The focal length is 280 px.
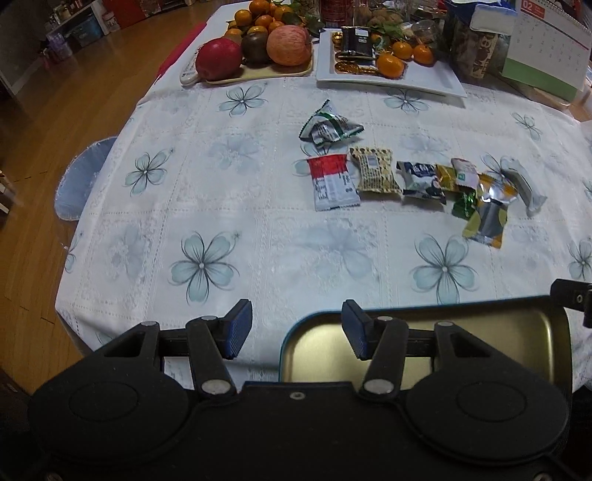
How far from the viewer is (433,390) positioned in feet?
0.18

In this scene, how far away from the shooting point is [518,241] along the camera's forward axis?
262 mm

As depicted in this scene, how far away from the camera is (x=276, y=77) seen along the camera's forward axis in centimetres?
40.0

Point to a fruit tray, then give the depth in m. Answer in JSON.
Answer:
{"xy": [259, 72], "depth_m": 0.422}

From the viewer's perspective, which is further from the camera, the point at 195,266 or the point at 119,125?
the point at 119,125

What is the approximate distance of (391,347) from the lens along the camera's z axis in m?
0.08

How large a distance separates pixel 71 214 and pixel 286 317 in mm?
486

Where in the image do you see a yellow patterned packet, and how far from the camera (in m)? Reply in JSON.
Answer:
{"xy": [374, 174], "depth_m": 0.290}

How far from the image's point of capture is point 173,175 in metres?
0.34

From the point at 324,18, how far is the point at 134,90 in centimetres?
106.6

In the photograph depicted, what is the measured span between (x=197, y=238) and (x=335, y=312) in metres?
0.17

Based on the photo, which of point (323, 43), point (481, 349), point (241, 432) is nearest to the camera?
point (241, 432)

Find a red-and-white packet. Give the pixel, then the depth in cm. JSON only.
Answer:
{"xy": [333, 182], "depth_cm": 30.0}

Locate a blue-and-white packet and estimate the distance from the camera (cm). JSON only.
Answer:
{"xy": [422, 180], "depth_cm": 27.4}

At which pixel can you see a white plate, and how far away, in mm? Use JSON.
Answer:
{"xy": [426, 78], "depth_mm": 389}

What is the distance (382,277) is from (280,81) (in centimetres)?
34.1

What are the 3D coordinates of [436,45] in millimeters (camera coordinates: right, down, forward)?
(265, -377, 383)

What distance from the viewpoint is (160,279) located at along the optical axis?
279mm

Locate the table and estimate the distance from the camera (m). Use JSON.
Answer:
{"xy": [259, 236], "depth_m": 0.291}

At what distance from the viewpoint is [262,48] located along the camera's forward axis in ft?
1.28

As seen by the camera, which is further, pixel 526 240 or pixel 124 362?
pixel 526 240

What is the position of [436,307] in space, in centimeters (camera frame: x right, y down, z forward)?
(11.9, 5.7, 21.3)

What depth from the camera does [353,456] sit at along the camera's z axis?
4.0 centimetres
